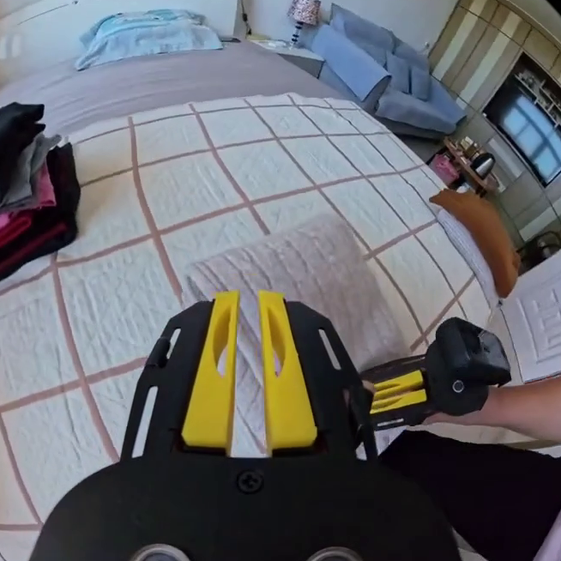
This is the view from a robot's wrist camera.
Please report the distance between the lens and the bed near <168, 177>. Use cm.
38.0 centimeters.
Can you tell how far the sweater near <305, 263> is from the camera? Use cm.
35.6 centimeters.
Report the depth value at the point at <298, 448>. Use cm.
5.9 centimeters.
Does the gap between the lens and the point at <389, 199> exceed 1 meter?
No.
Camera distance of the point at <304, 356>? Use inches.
3.4 inches.
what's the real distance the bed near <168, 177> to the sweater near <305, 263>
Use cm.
28.5 centimeters.
